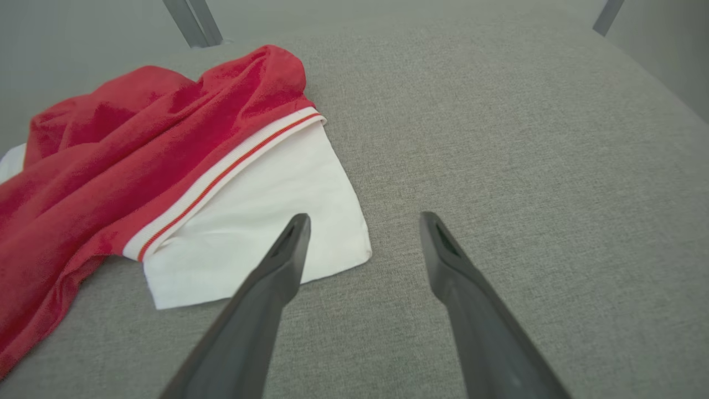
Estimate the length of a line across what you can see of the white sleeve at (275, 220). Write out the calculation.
Actual span: about 13.0 cm
Endpoints: (146, 278), (352, 186)
Apparent span = sqrt((352 - 146)^2 + (278 - 186)^2) = 226 px
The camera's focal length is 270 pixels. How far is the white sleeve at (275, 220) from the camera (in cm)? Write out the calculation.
Distance from the camera = focal length * actual span / apparent span = 270 * 13.0 / 226 = 15.5 cm
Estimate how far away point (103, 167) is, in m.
0.156
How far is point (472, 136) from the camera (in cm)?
20.9
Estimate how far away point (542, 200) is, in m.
0.179
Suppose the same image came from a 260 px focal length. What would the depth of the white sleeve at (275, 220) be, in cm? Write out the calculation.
Distance from the camera = focal length * actual span / apparent span = 260 * 13.0 / 226 = 15.0 cm
